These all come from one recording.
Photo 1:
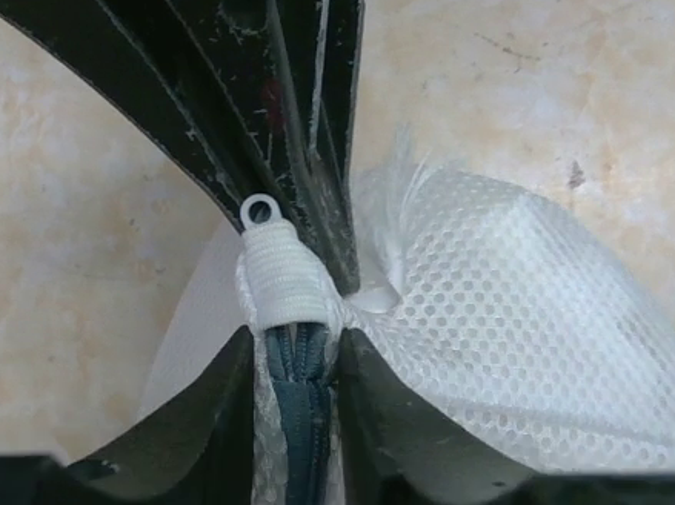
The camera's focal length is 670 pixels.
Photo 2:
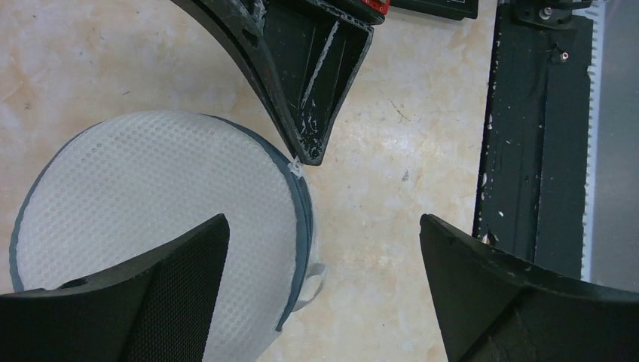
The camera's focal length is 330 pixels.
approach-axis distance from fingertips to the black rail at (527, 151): 0.170 meters
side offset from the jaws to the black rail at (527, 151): Right 0.220 meters
